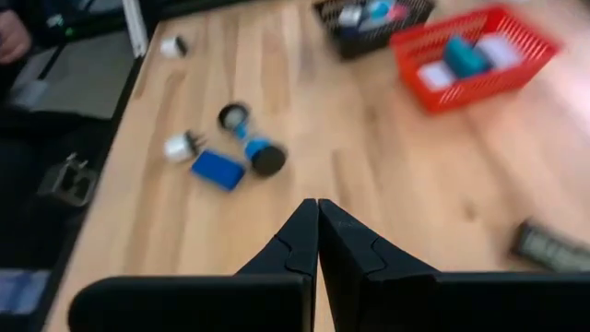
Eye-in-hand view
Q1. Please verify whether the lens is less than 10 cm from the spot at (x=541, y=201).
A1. no

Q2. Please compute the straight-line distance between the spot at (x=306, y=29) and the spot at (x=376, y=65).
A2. 15.8 cm or so.

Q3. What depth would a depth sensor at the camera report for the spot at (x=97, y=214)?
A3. Approximately 37.9 cm.

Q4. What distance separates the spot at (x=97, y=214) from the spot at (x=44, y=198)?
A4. Roughly 5.7 cm in a straight line.

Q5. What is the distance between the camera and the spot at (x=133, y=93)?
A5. The spot at (x=133, y=93) sits about 51.2 cm away.

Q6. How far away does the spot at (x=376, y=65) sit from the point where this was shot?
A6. Around 44.1 cm.

